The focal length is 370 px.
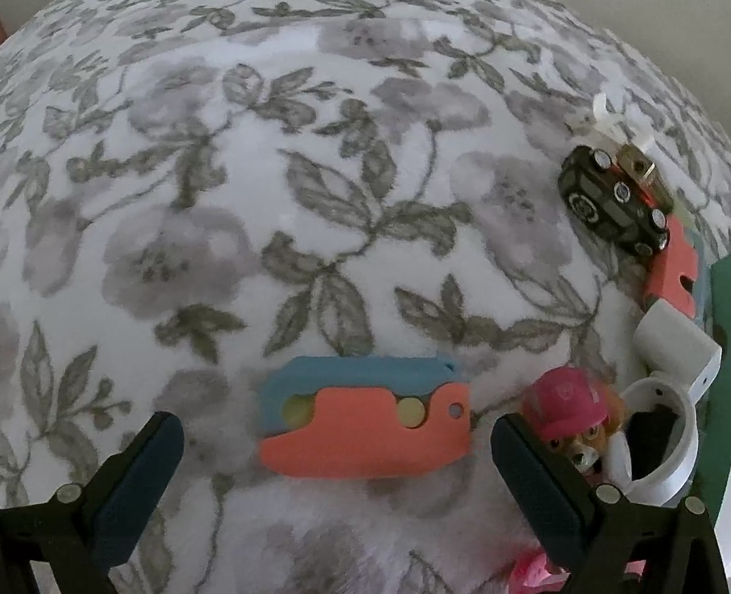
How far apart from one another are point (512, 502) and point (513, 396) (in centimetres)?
4.5

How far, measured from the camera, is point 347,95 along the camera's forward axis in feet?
0.610

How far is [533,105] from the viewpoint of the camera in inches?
7.98

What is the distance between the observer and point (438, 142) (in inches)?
7.07

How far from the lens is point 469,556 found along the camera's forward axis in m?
0.117

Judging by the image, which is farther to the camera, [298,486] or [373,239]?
[373,239]

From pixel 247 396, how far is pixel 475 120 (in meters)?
0.188

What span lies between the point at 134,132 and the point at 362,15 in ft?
0.615

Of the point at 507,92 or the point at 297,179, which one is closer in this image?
the point at 297,179

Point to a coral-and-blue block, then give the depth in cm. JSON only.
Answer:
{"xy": [366, 420], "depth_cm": 11.3}

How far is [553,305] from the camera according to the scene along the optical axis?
156 millimetres

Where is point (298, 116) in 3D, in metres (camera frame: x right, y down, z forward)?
(-0.034, -0.097, 0.177)

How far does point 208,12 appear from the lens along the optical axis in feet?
0.717

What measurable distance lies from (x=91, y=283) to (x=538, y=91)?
0.974 feet

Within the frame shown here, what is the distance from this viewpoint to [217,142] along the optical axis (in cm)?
16.8

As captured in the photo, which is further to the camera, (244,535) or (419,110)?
(419,110)

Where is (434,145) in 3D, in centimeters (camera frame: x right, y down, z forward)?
(3.7, -7.9, 17.9)

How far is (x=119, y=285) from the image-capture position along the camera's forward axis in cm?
13.9
